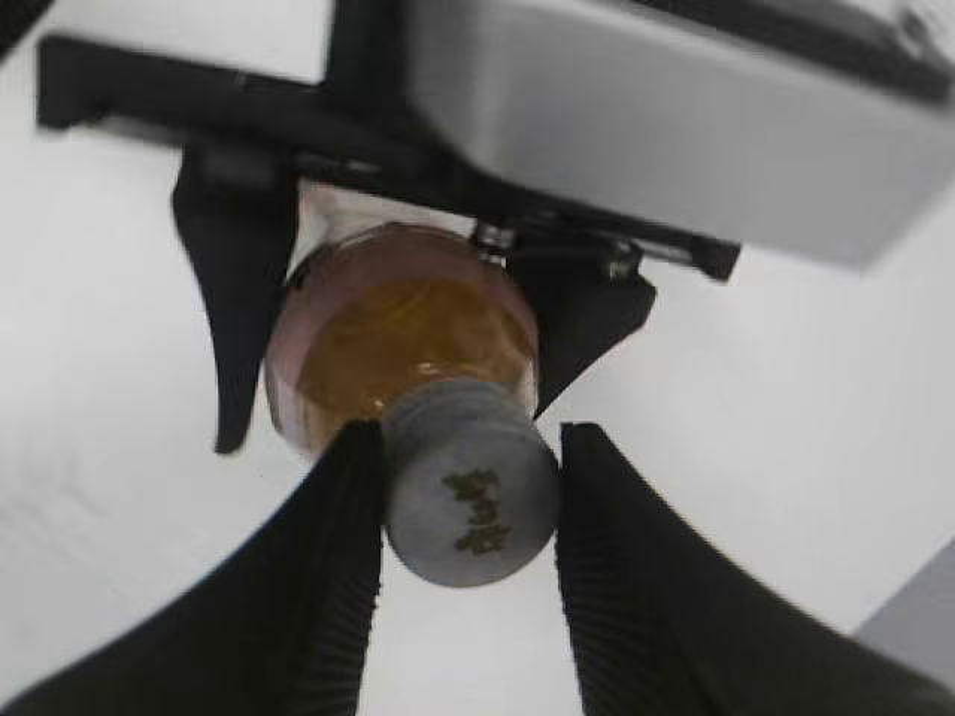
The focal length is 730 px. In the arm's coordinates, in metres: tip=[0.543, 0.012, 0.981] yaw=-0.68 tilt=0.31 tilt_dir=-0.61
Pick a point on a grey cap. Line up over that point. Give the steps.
Grey cap: pixel (473, 504)
Going straight down, the gripper lands at: (474, 484)
Offset right in the picture ~ -0.003 m
Offset up in the picture ~ 0.004 m
Picture right, in the arm's axes = (cos(yaw), sin(yaw)) = (cos(-0.68), sin(-0.68)) = (0.778, -0.629)
Picture up, in the arm's axes = (-sin(yaw), cos(yaw)) = (0.629, 0.778)
Move = offset right * picture right + offset up * picture up = -0.003 * (0.778, -0.629) + 0.004 * (0.629, 0.778) = (0.000, 0.005) m
Goal = tip + move = (0.543, 0.012) + (0.000, 0.005) = (0.543, 0.017) m
Length of the move = sqrt(0.000**2 + 0.005**2) = 0.005 m
Lined up before the move (within 0.02 m)? 0.005 < 0.02, so yes
